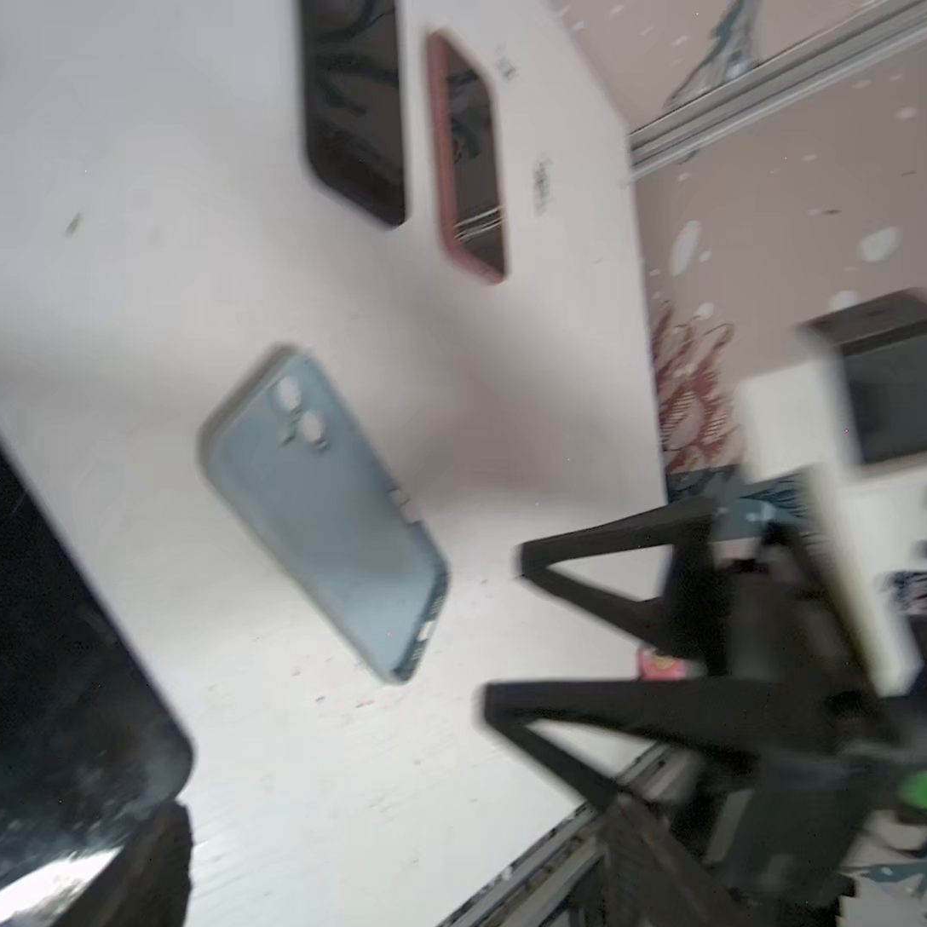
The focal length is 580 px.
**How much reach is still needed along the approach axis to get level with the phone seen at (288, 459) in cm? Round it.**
18 cm

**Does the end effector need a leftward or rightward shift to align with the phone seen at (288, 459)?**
left

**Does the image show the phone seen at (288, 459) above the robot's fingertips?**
yes

